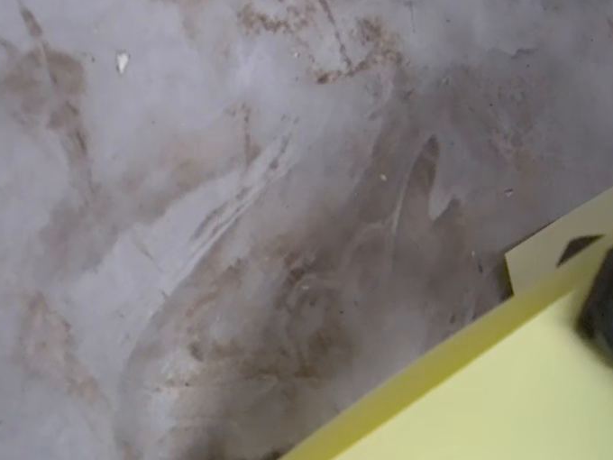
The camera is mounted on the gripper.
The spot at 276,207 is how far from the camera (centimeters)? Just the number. 12.2
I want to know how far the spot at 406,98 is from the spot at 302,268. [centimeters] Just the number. 5.3
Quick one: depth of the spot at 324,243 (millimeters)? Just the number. 131
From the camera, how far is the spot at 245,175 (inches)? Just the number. 4.6
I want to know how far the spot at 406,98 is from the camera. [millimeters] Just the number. 158
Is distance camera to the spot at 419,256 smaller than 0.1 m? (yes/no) no
